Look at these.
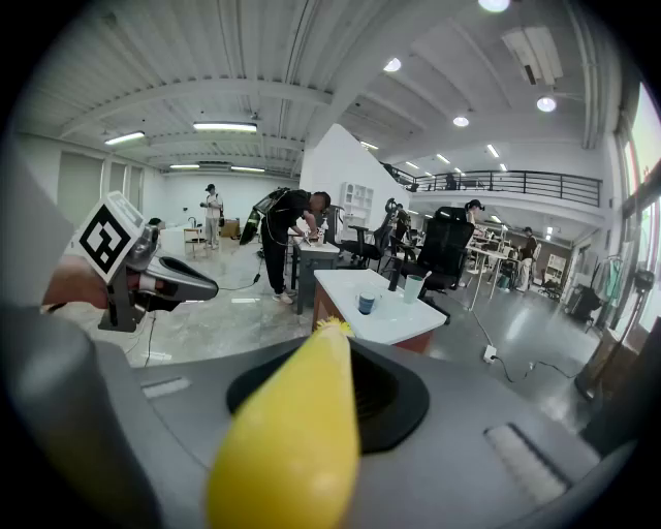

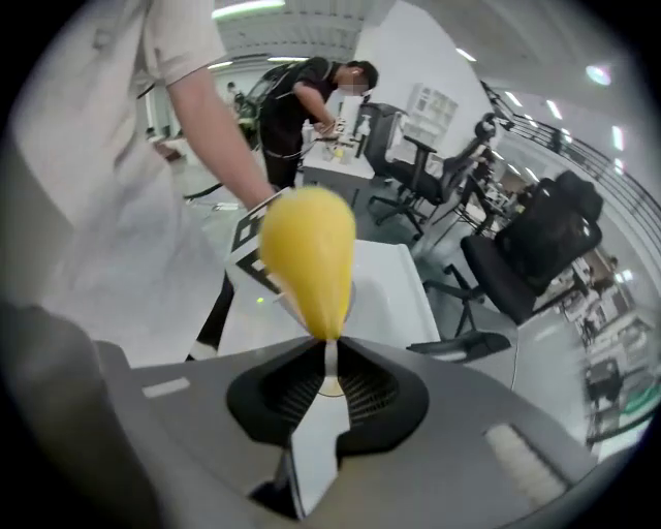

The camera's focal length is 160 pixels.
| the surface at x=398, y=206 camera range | 4.7 ft. |
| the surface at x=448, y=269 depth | 3.5 ft. |
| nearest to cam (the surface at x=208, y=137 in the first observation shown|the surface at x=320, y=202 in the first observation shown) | The surface at x=320, y=202 in the first observation shown. |
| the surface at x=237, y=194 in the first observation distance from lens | 15.8 ft. |
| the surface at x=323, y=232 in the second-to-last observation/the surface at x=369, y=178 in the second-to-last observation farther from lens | The surface at x=369, y=178 in the second-to-last observation. |
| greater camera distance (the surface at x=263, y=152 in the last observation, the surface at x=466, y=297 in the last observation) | The surface at x=263, y=152 in the last observation. |
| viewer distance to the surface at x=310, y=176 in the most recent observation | 2.8 ft. |
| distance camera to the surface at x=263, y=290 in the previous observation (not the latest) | 6.9 ft. |
